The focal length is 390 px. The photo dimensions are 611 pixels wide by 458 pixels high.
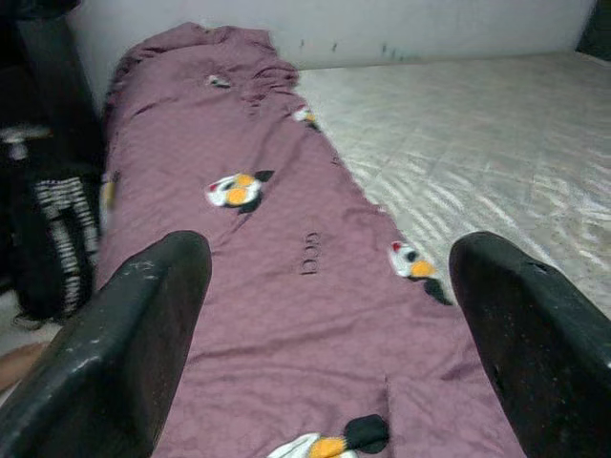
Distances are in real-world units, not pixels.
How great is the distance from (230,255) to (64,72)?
0.733m

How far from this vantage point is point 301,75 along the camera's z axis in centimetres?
123.4

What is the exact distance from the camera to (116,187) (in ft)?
2.435

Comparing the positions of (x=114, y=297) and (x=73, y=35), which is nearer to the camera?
(x=114, y=297)

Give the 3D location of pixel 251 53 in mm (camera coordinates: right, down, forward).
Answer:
(-161, -493, 1092)

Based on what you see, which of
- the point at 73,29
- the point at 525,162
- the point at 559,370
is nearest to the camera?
the point at 559,370

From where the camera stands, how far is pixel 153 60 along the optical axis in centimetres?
102.5

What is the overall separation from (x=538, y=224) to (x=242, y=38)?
927 millimetres

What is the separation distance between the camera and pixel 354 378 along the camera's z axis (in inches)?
16.52

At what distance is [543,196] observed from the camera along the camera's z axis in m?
0.744

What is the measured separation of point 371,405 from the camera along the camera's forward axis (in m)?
0.396

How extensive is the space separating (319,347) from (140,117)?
694 mm

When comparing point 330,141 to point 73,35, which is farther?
point 73,35

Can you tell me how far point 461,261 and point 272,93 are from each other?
991 mm

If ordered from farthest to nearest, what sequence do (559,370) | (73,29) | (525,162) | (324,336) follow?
(73,29) > (525,162) > (324,336) > (559,370)

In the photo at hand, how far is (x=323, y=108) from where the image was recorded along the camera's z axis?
103.7 cm

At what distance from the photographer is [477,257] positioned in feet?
0.286

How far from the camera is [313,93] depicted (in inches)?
44.12

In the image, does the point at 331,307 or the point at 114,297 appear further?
the point at 331,307

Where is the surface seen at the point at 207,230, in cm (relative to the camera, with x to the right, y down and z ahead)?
(-16.1, 0.4, 61.7)

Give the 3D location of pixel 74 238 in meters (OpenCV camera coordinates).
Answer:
(-0.563, 0.024, 0.930)

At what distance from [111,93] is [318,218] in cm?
80.2

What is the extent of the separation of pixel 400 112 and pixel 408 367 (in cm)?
78.0
